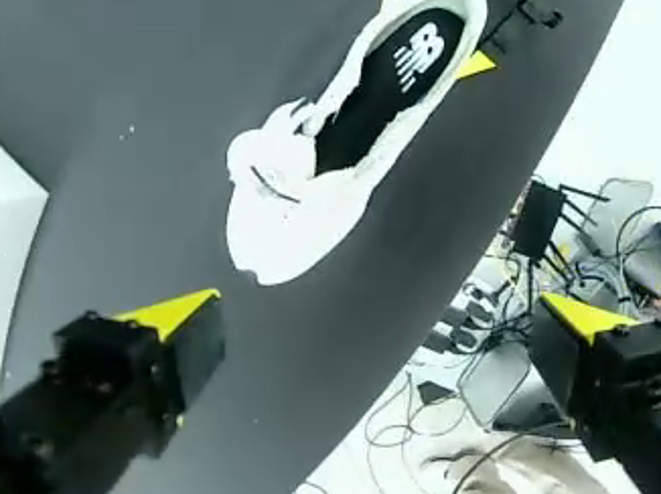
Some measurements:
Prompt: Range to point (x=191, y=428) (millimetres)? No need to be exact.
Response: 453

Prompt: How far are point (x=623, y=243) and point (x=491, y=152) from each other (millimetres)? No need to be exact.
Response: 746

Prompt: What's the z-distance of the dark insole at pixel (x=394, y=69) from the camera (millimetres)? No need to be exact.
Response: 326

Prompt: Camera distance of point (x=459, y=175) (millimetres)? No need to be exact.
Response: 385

Prompt: Who's closer to the camera, point (x=491, y=152) or point (x=568, y=248)?
Response: point (x=491, y=152)

Prompt: What is the distance between the dark insole at pixel (x=394, y=69) and point (x=422, y=454), measured point to point (millimetres)? No need to be exact.
Response: 1412

Prompt: Point (x=572, y=213) or point (x=623, y=243), which one's closer?
Response: point (x=623, y=243)

Prompt: I need to know: is point (x=422, y=454) over 2000mm from the camera? True or false?
Response: False

